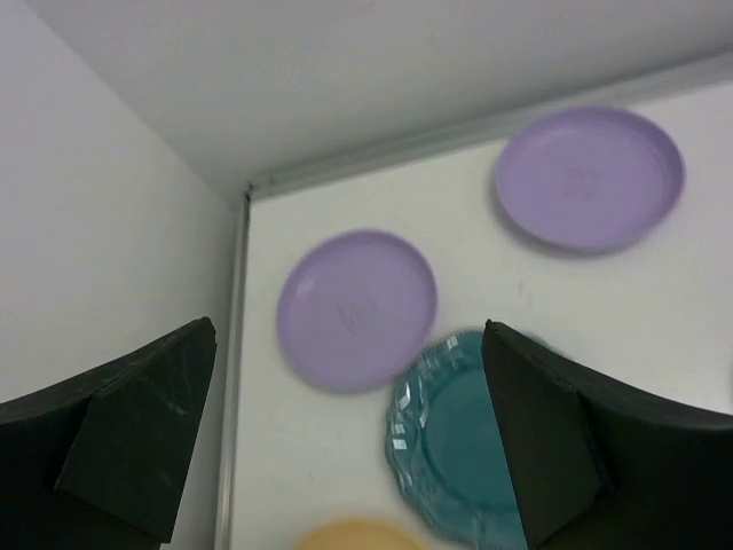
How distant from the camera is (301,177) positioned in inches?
27.08

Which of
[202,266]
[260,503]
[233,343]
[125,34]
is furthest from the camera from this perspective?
[202,266]

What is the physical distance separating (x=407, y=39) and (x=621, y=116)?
0.899 ft

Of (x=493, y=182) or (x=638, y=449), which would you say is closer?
(x=638, y=449)

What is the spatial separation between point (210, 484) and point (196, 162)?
467mm

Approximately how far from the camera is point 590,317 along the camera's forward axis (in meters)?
0.46

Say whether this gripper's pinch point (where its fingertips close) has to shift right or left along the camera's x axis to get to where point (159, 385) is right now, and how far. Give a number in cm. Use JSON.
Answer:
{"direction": "left", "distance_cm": 4.4}

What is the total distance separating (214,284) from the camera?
70.6 cm

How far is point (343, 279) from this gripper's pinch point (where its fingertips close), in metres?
0.41

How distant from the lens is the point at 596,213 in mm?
502

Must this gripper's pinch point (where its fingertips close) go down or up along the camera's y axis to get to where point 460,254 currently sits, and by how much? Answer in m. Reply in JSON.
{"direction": "up", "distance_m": 0.043}

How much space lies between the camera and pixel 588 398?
8.1 cm

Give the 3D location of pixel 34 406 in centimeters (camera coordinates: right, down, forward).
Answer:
(-5.8, 2.3, 7.7)

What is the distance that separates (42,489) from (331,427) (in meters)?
0.44

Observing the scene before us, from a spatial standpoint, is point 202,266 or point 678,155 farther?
point 202,266

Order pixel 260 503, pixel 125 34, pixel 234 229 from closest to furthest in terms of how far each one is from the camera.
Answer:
pixel 260 503
pixel 125 34
pixel 234 229

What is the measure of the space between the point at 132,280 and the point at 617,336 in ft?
1.82

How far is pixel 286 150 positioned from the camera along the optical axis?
691 mm

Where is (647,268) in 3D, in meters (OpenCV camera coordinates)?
(0.289, -0.007, 0.465)

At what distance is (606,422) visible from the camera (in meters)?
0.07

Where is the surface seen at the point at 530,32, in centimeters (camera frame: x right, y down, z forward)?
(19.6, -29.8, 54.6)

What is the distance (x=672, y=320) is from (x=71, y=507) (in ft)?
1.65

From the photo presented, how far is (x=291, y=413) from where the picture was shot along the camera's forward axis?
511 mm

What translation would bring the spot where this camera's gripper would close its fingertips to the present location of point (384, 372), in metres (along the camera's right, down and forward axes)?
(0.021, 0.088, 0.344)

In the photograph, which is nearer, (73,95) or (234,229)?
(73,95)

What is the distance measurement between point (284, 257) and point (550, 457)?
54.3 cm

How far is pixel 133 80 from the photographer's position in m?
0.57
